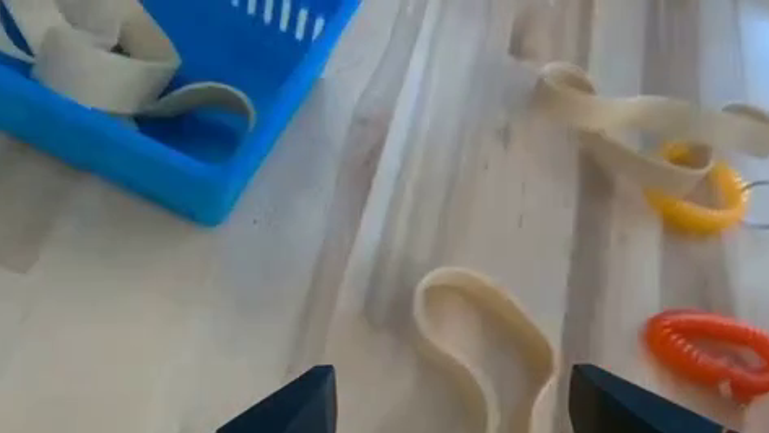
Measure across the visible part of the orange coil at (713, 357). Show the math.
Physical size ≈ 3.2 cm
Opposite edges: (703, 386), (729, 317)
Apparent size = √((729 - 703)² + (386 - 317)²) = 74 px
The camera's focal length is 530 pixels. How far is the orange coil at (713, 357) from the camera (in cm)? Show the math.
Depth = focal length × physical size / apparent size = 530 × 3.2 / 74 = 22.9 cm
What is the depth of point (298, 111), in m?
0.21
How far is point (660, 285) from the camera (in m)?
0.23
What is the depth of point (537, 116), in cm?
24.8
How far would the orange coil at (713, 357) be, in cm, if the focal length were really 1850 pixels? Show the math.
Depth = focal length × physical size / apparent size = 1850 × 3.2 / 74 = 80.0 cm
